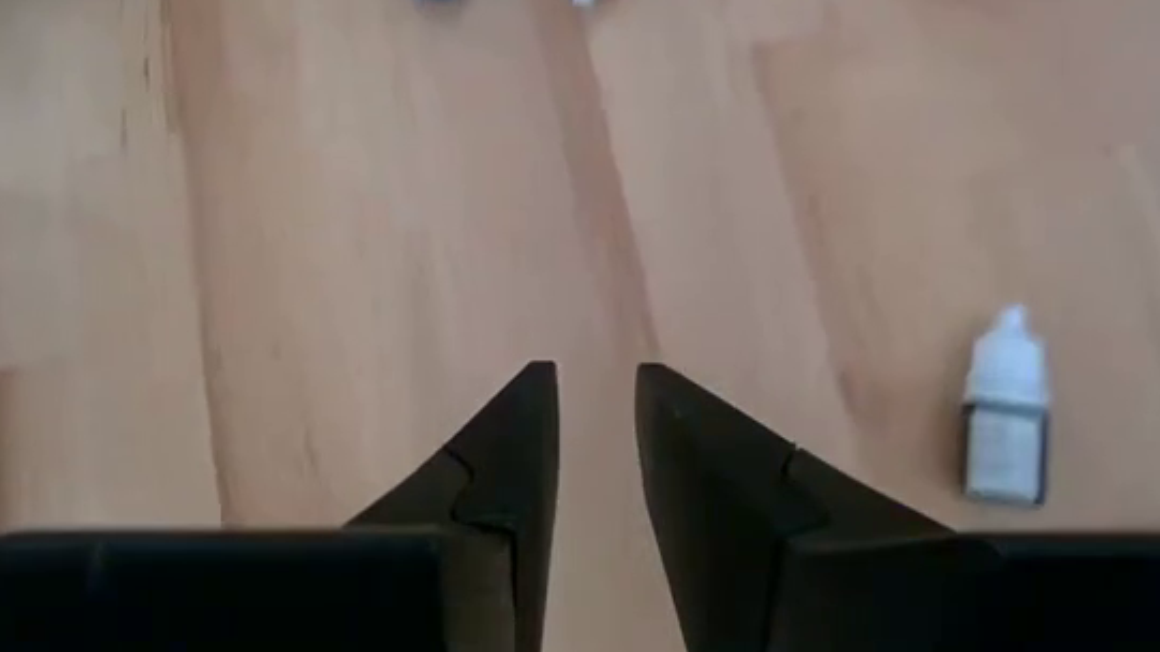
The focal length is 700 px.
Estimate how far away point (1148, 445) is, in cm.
17.7
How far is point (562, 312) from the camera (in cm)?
20.4
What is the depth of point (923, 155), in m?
0.20
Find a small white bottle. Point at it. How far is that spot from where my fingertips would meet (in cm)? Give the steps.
Where the fingertips would meet: at (599, 400), depth ≈ 11.0 cm
Small white bottle: at (1004, 412), depth ≈ 16.8 cm
Ahead = object depth - fingertip depth = 16.8 - 11.0 = 5.8 cm
Right of the fingertips ≈ 10.4 cm
Down from the fingertips ≈ 1.4 cm
Distance = √(ahead² + right² + down²) = √(5.8² + 10.4² + 1.4²) = 12.0 cm
